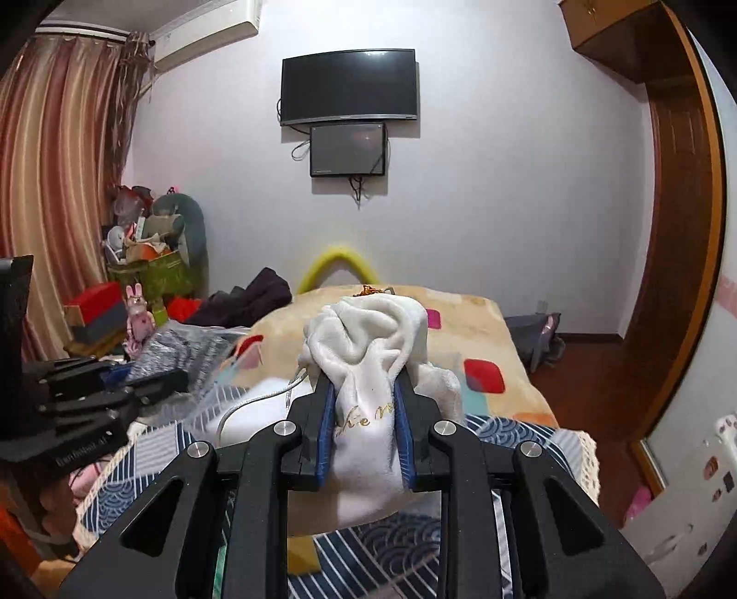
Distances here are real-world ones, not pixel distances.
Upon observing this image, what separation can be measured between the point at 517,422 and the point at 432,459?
0.889 feet

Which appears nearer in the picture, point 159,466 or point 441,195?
point 159,466

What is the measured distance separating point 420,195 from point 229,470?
1.51 m

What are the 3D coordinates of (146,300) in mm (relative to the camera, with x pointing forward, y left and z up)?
(1269, 1204, 34)

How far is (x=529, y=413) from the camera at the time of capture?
18.02 inches

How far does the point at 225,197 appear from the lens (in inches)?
59.57

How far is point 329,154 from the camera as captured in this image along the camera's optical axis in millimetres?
1297

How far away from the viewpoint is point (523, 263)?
146.0 centimetres

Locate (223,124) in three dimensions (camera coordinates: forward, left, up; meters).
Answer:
(1.318, 0.833, 1.101)

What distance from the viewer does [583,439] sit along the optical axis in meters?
0.24

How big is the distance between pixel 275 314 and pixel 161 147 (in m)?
1.74

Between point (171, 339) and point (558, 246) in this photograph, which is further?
point (558, 246)

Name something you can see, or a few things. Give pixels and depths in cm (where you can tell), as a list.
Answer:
- wooden door (682,231)
- white drawstring pouch (373,337): 11.9 cm

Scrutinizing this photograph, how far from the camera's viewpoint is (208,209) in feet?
5.09

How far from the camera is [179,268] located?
4.783 ft

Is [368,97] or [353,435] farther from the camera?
[368,97]

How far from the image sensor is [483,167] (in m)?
1.28

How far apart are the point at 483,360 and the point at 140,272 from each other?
5.482ft
